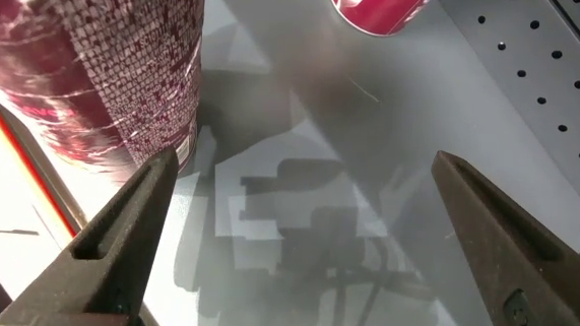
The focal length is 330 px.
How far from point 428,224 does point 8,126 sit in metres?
0.24

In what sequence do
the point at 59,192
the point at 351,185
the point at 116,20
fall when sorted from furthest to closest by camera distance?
the point at 351,185
the point at 59,192
the point at 116,20

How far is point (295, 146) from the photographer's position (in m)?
0.20

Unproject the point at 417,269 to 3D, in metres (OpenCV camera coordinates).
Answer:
(0.078, 0.065, 0.202)

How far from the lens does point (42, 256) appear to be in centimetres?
15.3

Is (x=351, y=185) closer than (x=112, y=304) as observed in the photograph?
No

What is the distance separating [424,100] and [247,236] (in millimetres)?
165

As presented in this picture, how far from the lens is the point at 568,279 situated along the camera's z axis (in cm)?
6.9

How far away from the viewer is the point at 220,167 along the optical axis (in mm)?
188

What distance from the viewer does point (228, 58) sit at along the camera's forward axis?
213mm

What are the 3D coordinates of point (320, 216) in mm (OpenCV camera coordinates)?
(18, 32, 194)

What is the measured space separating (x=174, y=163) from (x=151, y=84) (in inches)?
1.65

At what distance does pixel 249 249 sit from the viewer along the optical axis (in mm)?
179

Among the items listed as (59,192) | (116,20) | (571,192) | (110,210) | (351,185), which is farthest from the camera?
(571,192)

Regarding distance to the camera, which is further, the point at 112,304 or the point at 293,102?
the point at 293,102

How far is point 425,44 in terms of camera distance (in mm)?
267

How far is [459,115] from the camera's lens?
25.3 cm

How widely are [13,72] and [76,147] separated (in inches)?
1.57

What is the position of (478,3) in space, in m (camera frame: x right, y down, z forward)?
(0.145, -0.123, 0.257)

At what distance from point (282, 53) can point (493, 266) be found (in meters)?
0.18

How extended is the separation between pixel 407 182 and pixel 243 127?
11.2 cm

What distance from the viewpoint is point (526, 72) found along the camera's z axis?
25.7cm

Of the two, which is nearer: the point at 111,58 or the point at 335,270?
the point at 111,58
